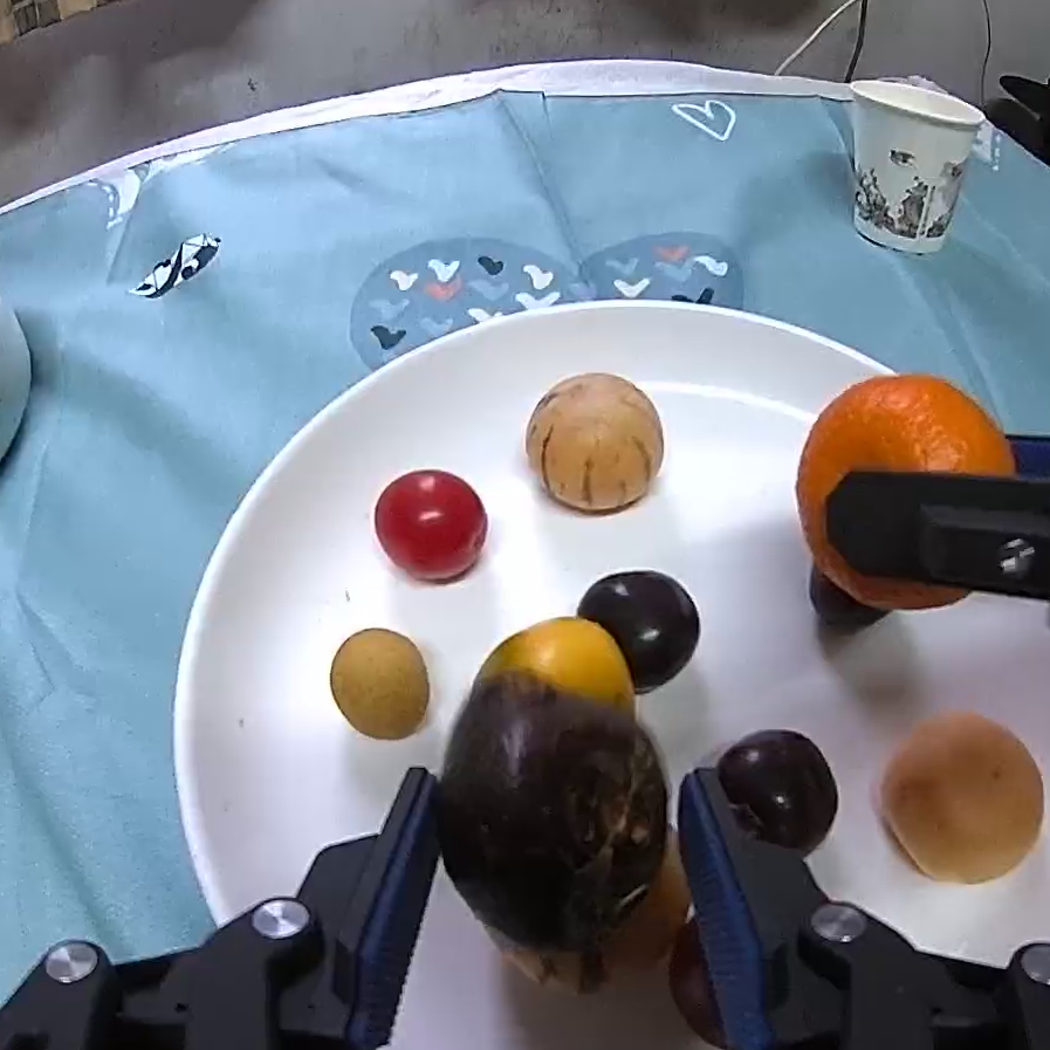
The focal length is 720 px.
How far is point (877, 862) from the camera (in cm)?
16.6
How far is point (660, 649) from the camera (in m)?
0.176
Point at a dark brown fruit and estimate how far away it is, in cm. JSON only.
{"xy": [553, 786], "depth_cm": 10.5}
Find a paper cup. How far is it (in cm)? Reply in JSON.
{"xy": [917, 135], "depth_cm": 25.5}
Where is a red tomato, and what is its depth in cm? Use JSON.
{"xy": [429, 515], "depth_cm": 18.7}
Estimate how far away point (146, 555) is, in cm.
20.8
